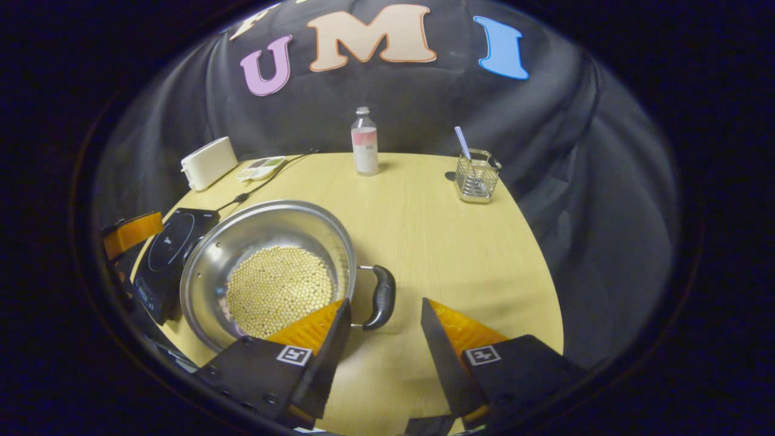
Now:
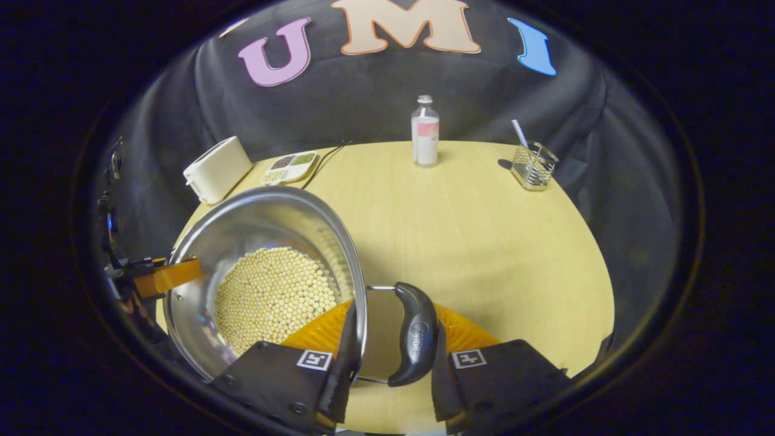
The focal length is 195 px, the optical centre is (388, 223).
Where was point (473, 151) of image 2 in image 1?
[424, 163]
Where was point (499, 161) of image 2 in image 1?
[446, 173]
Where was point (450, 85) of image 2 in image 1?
[403, 96]
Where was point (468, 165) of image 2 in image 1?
[408, 174]
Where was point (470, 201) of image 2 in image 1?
[387, 206]
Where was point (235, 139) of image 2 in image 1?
[226, 139]
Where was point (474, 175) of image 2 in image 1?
[408, 184]
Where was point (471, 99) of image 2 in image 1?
[428, 111]
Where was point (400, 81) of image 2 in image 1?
[361, 95]
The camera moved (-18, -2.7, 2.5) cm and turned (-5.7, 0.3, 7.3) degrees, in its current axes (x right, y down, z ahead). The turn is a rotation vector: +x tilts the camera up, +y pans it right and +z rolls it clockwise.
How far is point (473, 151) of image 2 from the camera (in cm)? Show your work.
Match in image 1: (424, 163)
Lens distortion: too large to triangulate
Depth ~ 51.1 cm
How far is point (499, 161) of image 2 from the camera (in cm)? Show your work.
Match in image 1: (446, 173)
Lens distortion: too large to triangulate
Depth ~ 46.8 cm
